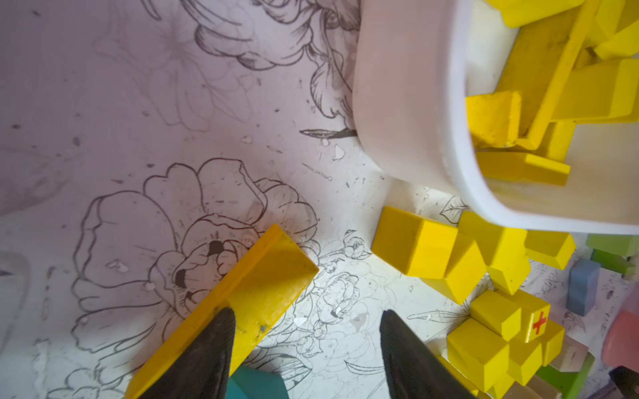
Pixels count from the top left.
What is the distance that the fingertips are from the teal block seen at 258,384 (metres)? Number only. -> 0.054
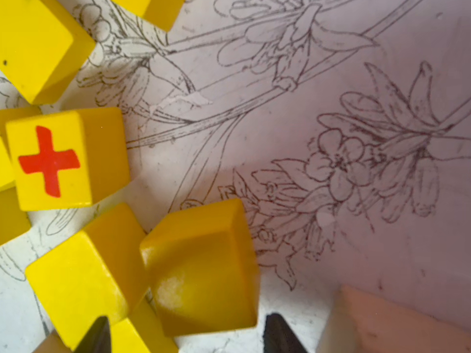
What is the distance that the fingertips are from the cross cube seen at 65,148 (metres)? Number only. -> 0.064
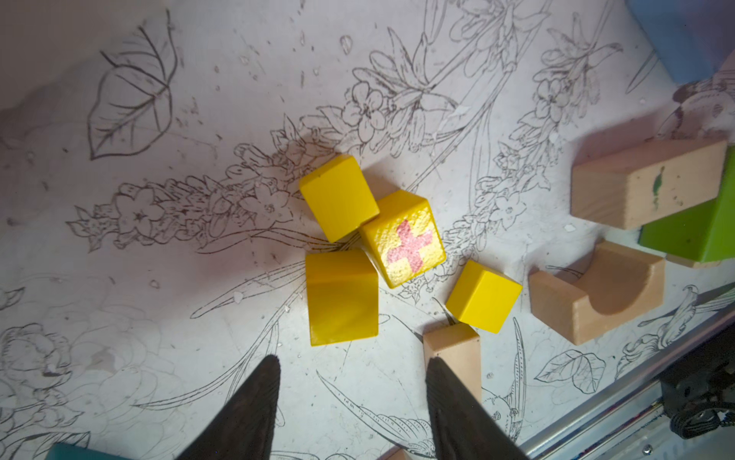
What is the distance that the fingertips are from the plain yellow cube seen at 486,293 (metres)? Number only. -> 0.087
